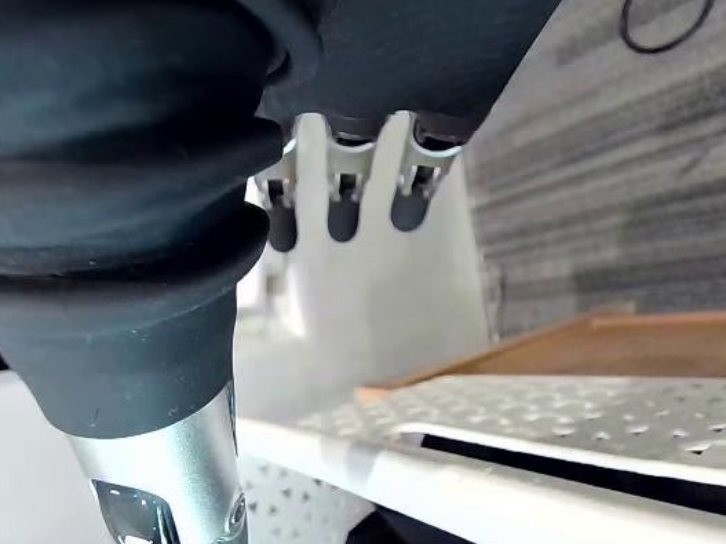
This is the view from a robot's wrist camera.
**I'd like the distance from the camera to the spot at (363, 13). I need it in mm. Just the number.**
80

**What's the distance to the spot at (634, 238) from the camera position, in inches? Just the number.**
20.8

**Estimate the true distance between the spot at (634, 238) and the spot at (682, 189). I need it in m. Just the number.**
0.071

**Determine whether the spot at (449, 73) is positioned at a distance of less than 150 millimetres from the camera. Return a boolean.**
True

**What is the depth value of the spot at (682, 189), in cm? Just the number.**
48.7

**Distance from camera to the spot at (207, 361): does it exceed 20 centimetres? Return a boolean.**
False

